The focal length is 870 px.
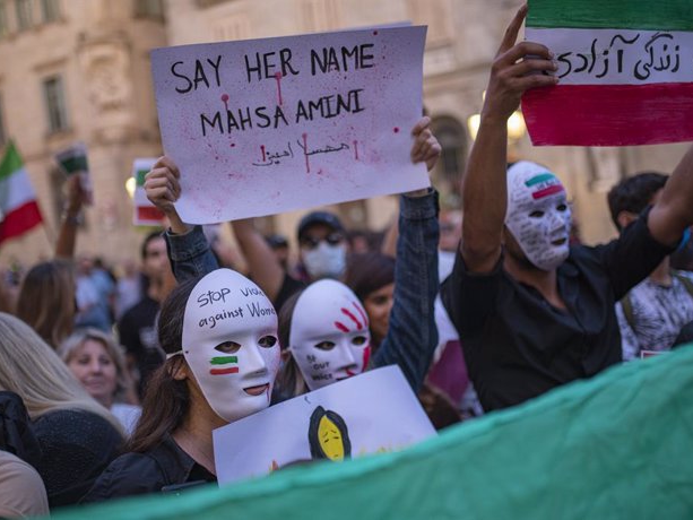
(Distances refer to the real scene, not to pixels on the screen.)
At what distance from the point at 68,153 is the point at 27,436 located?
4.07 m

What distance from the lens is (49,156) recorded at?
29.8m

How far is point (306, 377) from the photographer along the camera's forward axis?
2.98m

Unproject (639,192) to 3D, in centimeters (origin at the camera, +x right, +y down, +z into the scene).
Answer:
(130, -30, 387)

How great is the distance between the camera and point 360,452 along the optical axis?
250 cm

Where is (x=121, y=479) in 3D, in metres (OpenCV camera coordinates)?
(-0.54, 0.53, 2.11)

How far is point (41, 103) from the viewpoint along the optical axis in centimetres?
3005

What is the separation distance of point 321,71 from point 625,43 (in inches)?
37.8

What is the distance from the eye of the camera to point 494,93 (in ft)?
8.31

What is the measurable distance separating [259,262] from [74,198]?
6.61 ft

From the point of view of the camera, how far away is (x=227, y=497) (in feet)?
3.75

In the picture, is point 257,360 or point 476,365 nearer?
point 257,360

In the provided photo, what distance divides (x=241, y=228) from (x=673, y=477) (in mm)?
2681

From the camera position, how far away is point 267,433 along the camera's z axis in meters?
2.36

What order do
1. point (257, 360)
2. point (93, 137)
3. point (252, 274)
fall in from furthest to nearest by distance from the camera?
1. point (93, 137)
2. point (252, 274)
3. point (257, 360)

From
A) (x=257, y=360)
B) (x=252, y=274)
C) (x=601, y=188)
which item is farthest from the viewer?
(x=601, y=188)

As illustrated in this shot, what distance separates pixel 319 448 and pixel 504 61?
1212 mm

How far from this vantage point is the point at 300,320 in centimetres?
305

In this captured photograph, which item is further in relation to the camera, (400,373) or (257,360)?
(400,373)

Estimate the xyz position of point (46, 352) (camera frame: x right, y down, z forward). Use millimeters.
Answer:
(-1004, 309, 2932)

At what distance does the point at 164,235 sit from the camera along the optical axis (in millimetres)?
2921

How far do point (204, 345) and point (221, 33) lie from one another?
68.4 feet
